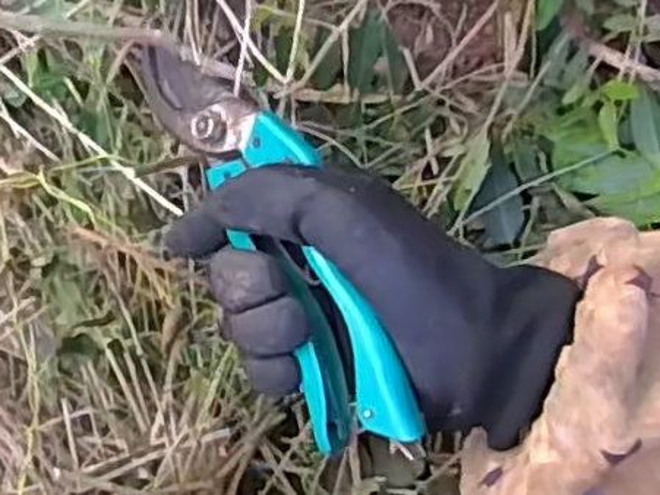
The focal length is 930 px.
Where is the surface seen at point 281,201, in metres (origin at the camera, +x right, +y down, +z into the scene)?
(-0.017, -0.016, 0.326)

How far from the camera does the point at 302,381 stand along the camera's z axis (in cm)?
33.8

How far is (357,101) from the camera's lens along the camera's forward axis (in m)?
0.86

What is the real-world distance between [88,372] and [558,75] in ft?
1.53

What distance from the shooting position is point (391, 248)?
0.31m

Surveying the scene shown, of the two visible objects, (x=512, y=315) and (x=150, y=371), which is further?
(x=150, y=371)

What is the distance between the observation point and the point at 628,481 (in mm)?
311

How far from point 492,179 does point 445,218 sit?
2.05 inches

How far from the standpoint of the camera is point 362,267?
316 mm

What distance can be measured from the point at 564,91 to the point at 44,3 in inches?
18.15

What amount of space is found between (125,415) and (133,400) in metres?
0.01

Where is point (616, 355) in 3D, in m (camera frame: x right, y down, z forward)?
(0.088, 0.033, 0.289)

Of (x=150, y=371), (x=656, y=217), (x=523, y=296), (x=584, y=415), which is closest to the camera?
(x=584, y=415)

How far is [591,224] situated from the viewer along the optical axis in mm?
356

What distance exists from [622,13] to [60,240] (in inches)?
20.10

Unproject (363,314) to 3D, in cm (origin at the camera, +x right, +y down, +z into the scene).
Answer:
(1.2, 2.3, 32.8)

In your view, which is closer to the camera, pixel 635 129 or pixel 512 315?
pixel 512 315

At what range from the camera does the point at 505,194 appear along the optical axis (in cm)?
80.0

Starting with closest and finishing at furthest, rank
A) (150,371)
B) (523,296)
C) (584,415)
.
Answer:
(584,415) < (523,296) < (150,371)

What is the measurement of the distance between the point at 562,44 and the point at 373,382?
0.56 meters

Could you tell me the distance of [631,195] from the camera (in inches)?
31.36

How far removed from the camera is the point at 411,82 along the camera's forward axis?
0.86 meters
